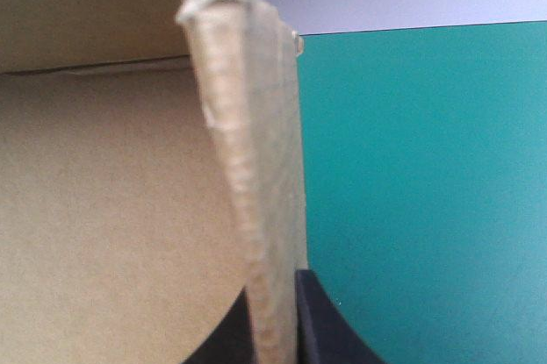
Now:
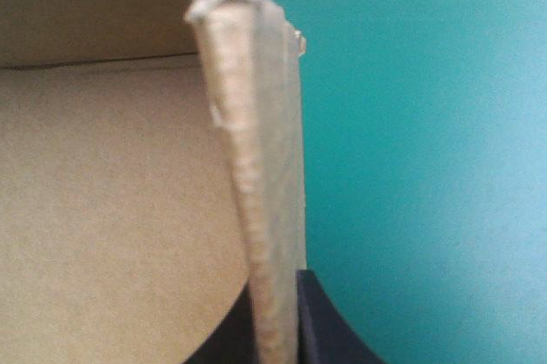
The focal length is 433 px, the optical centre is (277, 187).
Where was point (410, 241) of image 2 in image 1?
[481, 214]
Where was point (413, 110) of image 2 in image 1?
[486, 119]
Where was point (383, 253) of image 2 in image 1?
[459, 223]
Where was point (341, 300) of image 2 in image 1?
[425, 257]
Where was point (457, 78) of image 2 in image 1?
[521, 96]
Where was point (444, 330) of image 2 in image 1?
[505, 276]
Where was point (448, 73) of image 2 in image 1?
[514, 92]
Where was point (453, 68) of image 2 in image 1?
[519, 89]
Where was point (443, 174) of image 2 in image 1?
[509, 165]
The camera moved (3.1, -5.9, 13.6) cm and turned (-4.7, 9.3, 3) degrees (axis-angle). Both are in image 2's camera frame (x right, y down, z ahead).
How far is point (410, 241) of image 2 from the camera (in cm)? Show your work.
Same point in image 1: (481, 214)
Lens distortion: small
Without the rotation = (481, 214) rotated by (4.7, -9.3, -3) degrees = (401, 170)
Shift in y = 170 - 241 = -71 px
Pixels from centre = 170 - 187 = -17 px
Depth = (focal length × move down - pixels from centre × move ahead) / shift = (433 × (-5.9) - (-17) × 13.6) / (-71) = (-2554.7 - (-231.2)) / (-71) = -2323.5 / (-71) = 32.7 cm
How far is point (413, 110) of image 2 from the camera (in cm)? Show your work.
Same point in image 1: (486, 119)
Lens distortion: small
Without the rotation = (486, 119) rotated by (4.7, -9.3, -3) degrees = (403, 79)
Shift in y = 79 - 110 = -31 px
Pixels from centre = 79 - 187 = -108 px
Depth = (focal length × move down - pixels from centre × move ahead) / shift = (433 × (-5.9) - (-108) × 13.6) / (-31) = (-2554.7 - (-1468.8)) / (-31) = -1085.9 / (-31) = 35.0 cm
